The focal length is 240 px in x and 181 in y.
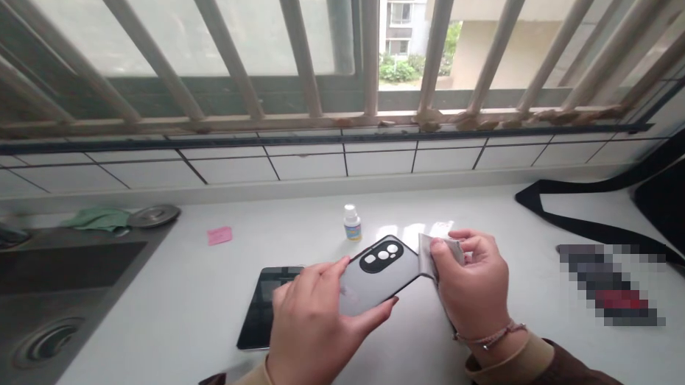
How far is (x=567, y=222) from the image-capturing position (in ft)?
1.35

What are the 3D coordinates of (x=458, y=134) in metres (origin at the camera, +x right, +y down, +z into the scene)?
(0.234, -0.155, 0.462)

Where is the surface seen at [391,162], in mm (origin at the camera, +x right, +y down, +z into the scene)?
(112, -86, 524)

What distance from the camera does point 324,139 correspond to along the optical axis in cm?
47.5

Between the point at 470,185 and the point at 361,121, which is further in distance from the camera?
the point at 470,185

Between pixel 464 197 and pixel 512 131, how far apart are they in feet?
0.67

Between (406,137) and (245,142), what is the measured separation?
30.0cm

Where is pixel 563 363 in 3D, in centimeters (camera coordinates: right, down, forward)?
(20.6, 21.3, 17.2)

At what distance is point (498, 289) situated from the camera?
0.22m

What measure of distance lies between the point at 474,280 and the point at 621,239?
0.41 meters

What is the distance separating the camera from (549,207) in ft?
1.42

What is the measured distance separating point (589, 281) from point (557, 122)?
0.41 meters

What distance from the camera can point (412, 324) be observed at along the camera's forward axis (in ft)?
0.99

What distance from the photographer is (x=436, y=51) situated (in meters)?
0.37

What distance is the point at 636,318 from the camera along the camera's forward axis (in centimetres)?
26.2

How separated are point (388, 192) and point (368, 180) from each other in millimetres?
60

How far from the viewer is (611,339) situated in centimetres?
24.7

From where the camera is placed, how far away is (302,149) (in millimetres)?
493

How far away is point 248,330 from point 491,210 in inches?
21.33
